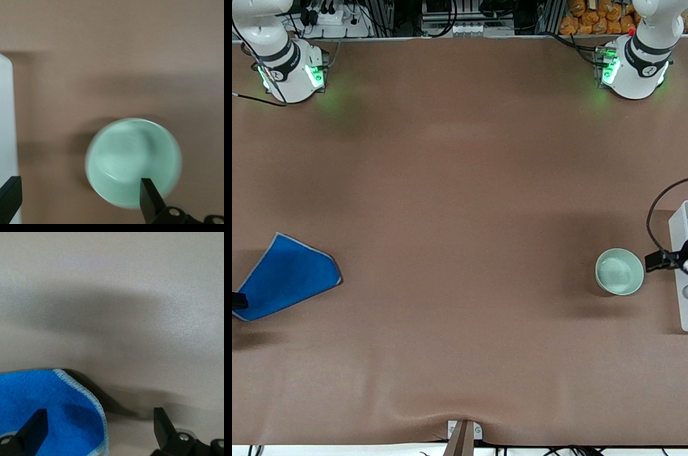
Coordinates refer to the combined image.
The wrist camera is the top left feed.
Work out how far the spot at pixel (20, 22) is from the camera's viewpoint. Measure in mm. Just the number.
255

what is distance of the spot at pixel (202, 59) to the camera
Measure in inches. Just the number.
11.8

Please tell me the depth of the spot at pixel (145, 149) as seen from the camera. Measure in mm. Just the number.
305

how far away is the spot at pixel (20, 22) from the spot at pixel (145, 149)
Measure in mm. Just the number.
248

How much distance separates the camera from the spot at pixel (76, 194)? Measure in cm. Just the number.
30.3

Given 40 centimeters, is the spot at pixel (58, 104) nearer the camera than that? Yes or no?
yes

